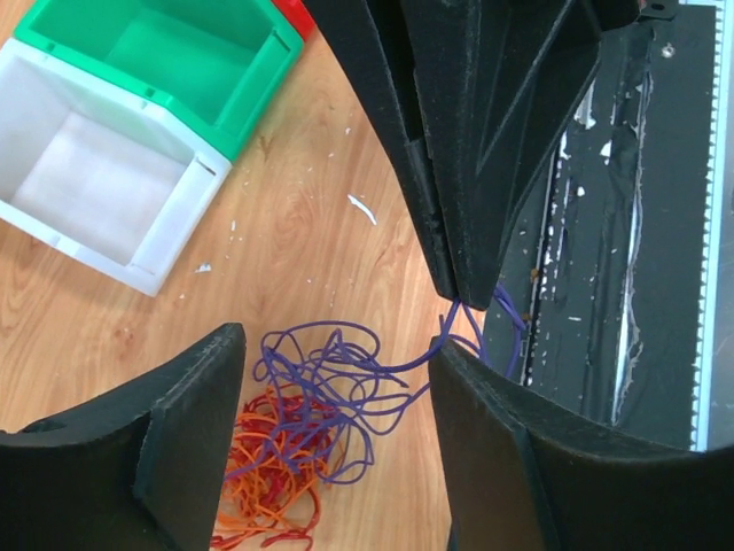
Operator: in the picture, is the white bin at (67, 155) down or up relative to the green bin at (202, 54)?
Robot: down
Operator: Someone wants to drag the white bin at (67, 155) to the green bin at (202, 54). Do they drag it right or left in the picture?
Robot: right
